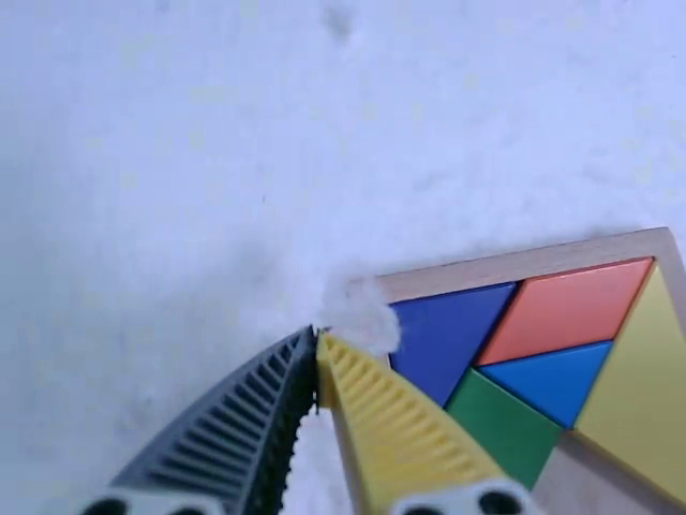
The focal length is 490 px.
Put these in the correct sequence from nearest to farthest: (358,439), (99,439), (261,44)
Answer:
(358,439) < (99,439) < (261,44)

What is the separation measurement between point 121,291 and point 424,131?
4.35 inches

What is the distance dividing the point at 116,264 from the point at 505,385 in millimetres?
125

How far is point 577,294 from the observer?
156mm

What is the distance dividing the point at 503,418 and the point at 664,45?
0.482 ft

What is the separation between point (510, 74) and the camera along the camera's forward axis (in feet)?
0.56

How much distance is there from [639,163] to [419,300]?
9.2cm

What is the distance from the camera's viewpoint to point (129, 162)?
0.16 meters

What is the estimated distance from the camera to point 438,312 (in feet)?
0.50

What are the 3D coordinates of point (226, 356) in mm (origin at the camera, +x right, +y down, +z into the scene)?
(-32, 32, 148)

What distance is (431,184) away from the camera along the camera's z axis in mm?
162

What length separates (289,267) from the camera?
0.15m

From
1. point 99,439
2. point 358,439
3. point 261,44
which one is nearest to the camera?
point 358,439

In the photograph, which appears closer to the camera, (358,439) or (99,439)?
(358,439)

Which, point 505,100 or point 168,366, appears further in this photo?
point 505,100

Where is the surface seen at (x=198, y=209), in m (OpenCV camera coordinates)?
(-0.042, -0.013, 0.155)

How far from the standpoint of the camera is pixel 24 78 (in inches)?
6.19

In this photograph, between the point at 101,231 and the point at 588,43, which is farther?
the point at 588,43

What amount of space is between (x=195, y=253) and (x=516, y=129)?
0.12 metres

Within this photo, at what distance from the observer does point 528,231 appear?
16.2 cm

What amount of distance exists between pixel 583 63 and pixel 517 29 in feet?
0.09

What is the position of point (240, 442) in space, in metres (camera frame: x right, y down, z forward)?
(-0.017, 0.036, 0.093)

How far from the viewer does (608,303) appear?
15.6 centimetres
